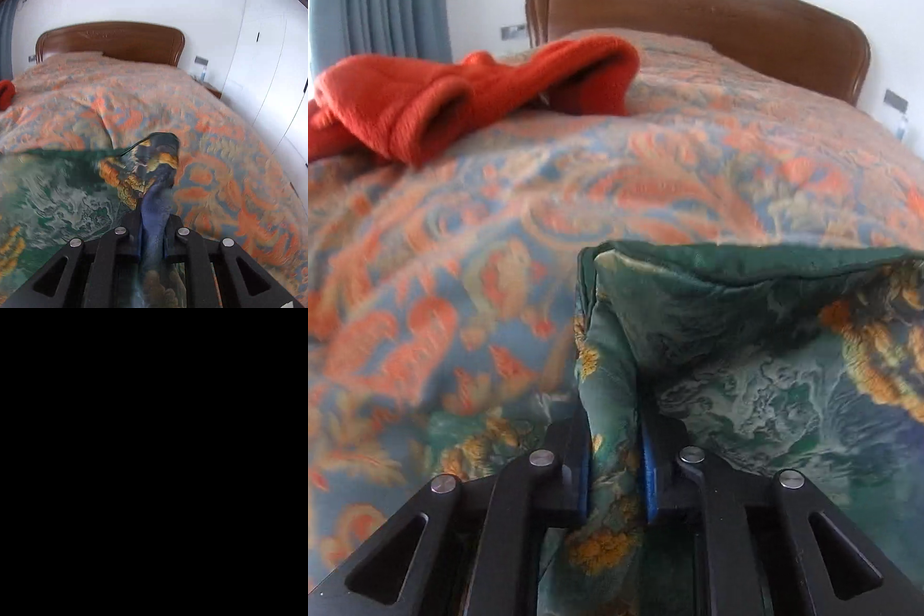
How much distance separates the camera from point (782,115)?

50.8 cm

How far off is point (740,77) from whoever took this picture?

82.9 cm

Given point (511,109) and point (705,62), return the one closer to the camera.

point (511,109)

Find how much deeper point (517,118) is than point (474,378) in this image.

20.3 cm

